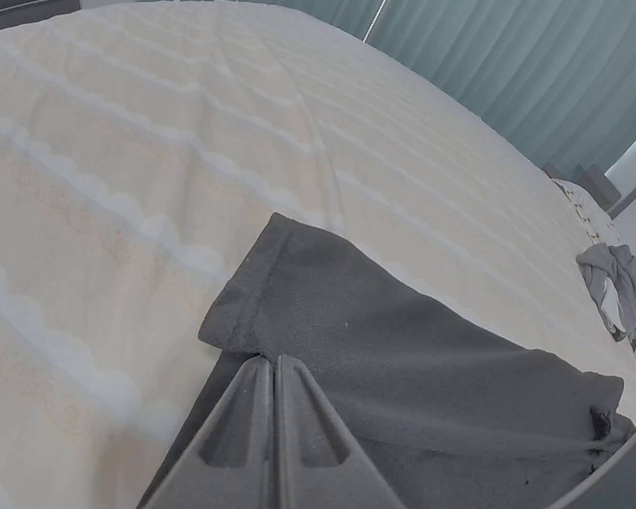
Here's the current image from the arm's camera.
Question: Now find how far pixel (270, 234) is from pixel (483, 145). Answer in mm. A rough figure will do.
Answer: Approximately 735 millimeters.

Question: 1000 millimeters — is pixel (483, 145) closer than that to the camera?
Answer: yes

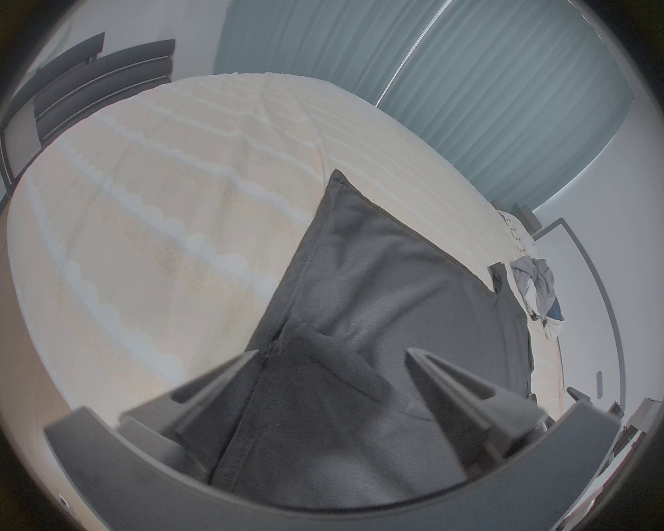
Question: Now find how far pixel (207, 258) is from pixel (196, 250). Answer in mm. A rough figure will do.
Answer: Approximately 10 millimeters.

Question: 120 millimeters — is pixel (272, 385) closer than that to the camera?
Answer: yes

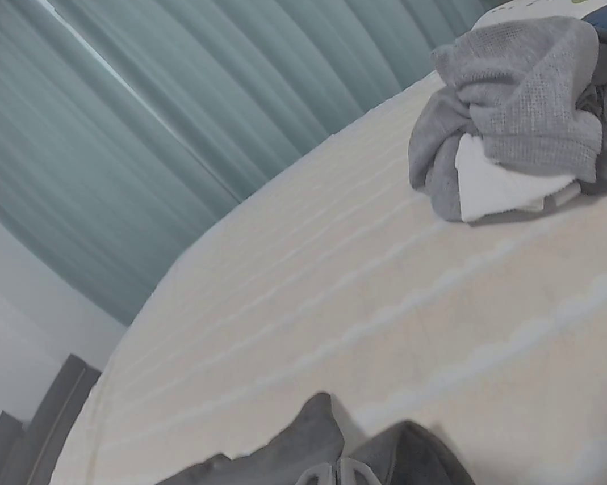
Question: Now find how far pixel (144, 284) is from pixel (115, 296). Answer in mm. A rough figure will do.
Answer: Approximately 404 millimeters.

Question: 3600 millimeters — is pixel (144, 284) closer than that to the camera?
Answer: yes

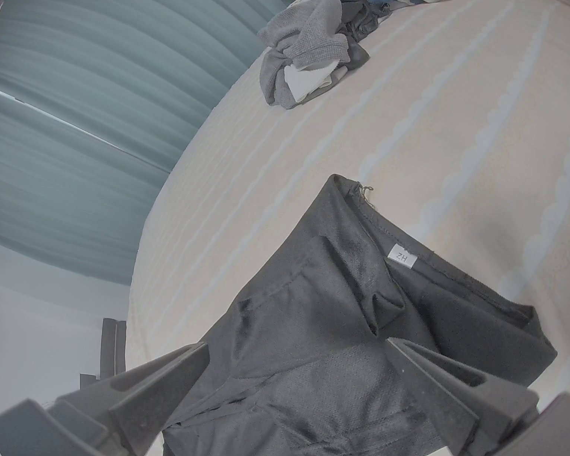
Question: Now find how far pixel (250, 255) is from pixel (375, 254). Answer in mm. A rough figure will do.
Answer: Approximately 158 millimeters.

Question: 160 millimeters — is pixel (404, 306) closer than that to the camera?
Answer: yes

